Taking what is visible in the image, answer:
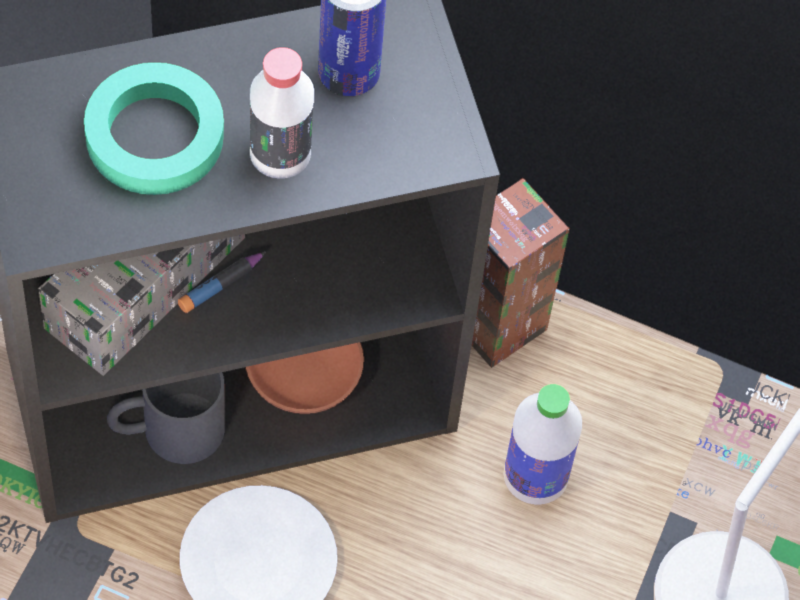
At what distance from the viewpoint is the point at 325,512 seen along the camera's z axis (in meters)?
2.582

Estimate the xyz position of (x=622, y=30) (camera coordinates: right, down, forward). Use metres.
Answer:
(0.242, -0.293, 2.860)

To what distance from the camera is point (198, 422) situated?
8.242 ft

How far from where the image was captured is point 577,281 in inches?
131.42

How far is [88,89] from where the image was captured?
2.221m

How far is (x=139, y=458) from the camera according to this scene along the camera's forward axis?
258.6 cm

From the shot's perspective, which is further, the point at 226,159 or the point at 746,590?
the point at 746,590

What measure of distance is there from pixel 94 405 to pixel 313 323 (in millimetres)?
321

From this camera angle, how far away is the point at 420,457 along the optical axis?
8.582 feet

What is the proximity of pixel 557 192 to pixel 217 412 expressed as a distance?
78.9cm

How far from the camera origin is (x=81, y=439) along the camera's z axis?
2.592 metres

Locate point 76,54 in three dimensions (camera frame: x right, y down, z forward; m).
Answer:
(-0.275, -0.209, 2.237)

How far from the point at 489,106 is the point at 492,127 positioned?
0.136 ft

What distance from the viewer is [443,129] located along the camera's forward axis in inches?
87.42

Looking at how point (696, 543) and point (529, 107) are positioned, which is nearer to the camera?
point (696, 543)

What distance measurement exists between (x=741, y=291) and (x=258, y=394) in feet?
2.626
